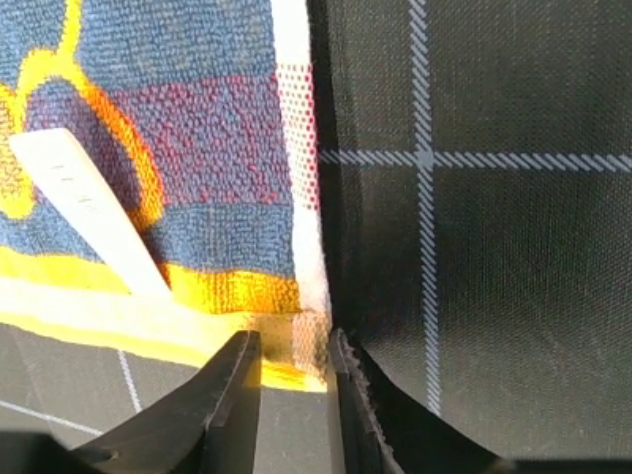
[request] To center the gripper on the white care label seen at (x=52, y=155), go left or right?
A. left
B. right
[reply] A
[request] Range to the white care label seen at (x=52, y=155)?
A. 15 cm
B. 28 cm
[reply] A
